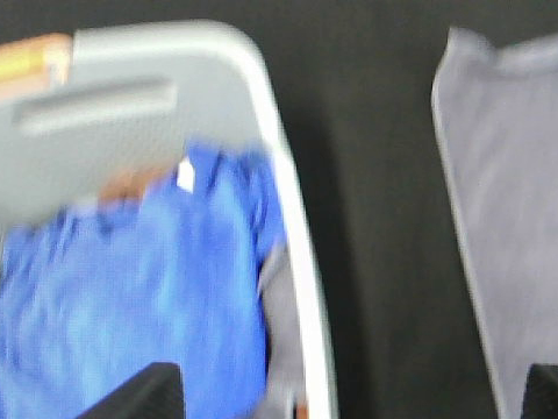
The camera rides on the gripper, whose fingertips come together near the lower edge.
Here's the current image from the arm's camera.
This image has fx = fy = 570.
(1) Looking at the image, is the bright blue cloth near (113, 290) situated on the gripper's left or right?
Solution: Left
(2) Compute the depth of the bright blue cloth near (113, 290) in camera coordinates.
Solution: 0.410 m
